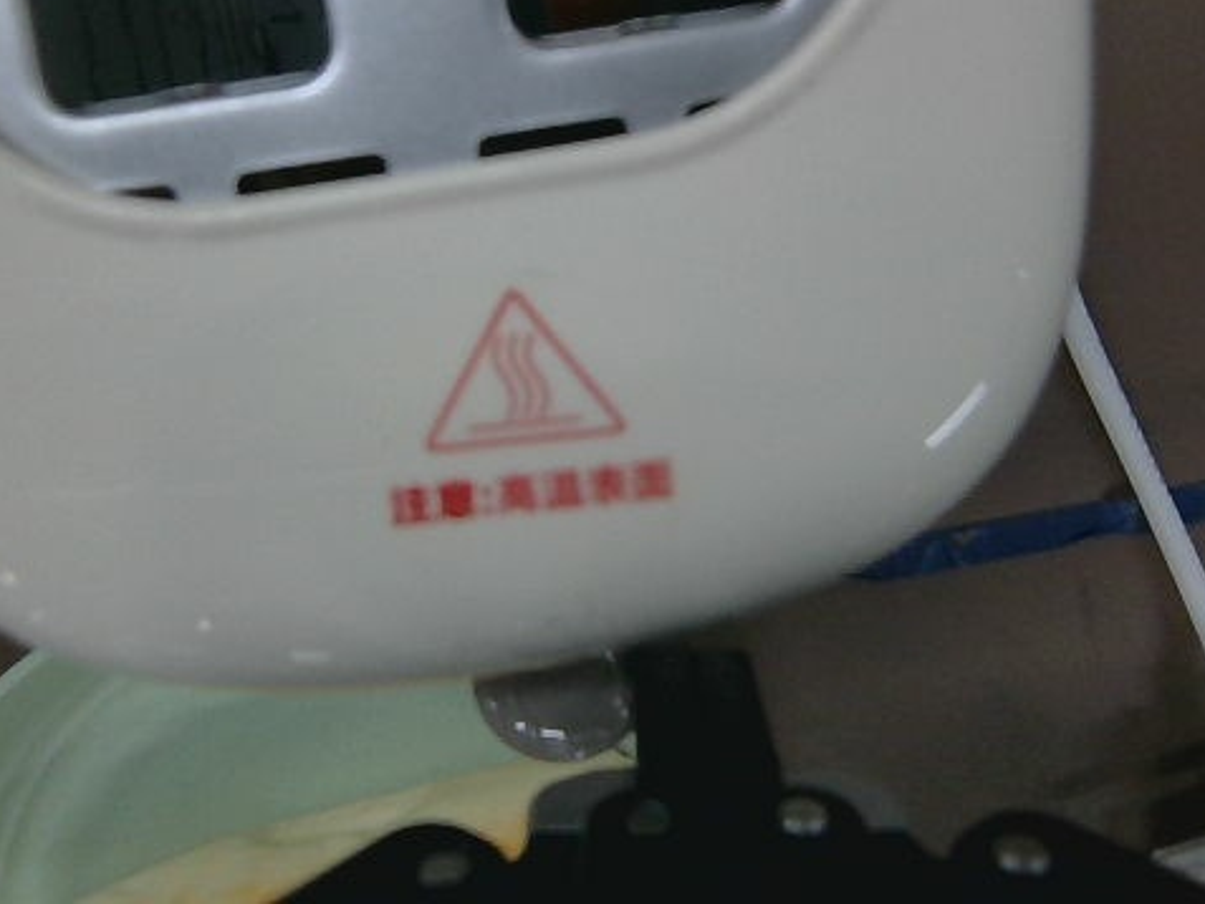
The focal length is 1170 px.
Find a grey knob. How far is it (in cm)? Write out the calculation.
Pixel: (551, 715)
Endpoints: (490, 727), (629, 701)
Size in the image = √((629 - 490)² + (727 - 701)²) = 141 px
Actual size ≈ 1.5 cm
Distance from the camera = focal length · actual size / size in the image = 1170 · 1.5 / 141 = 12.4 cm
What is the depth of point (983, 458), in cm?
11.3
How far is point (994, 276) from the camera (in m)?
0.108
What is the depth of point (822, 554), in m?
0.111
